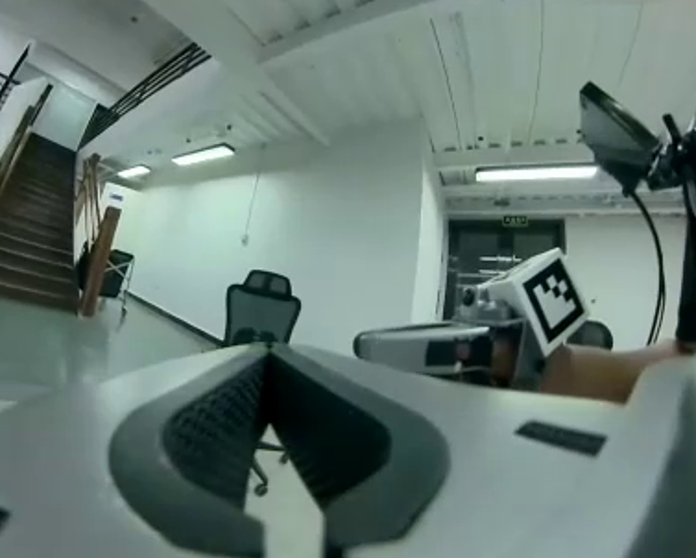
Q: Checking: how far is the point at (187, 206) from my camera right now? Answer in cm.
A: 358.1 cm
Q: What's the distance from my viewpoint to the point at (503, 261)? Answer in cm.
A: 443.6 cm
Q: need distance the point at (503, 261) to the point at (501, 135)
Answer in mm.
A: 2373 mm
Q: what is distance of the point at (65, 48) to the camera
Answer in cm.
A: 254.7 cm
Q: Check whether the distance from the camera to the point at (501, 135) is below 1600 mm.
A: No
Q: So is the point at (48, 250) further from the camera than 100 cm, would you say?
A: Yes
